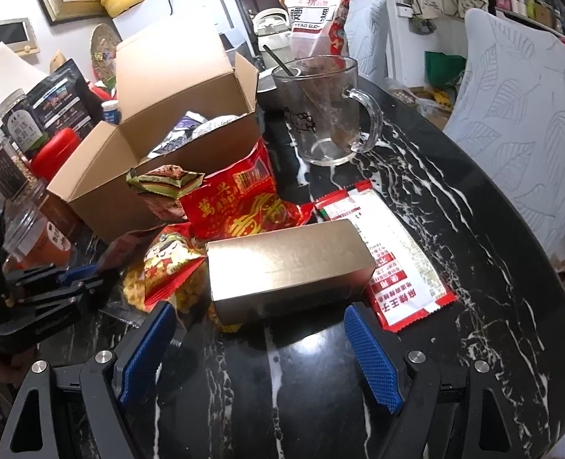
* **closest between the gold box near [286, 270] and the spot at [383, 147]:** gold box near [286, 270]
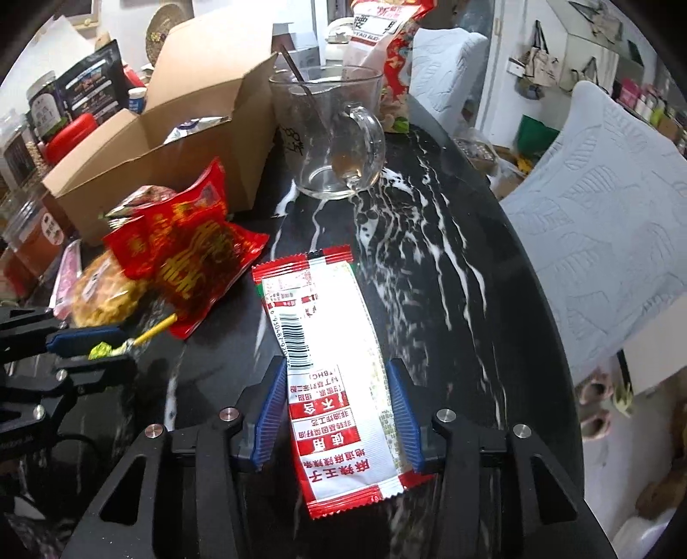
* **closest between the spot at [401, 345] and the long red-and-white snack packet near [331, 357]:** long red-and-white snack packet near [331, 357]
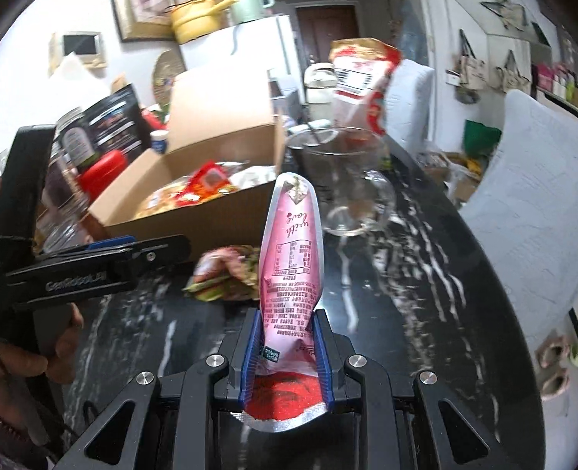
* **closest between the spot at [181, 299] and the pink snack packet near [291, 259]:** pink snack packet near [291, 259]
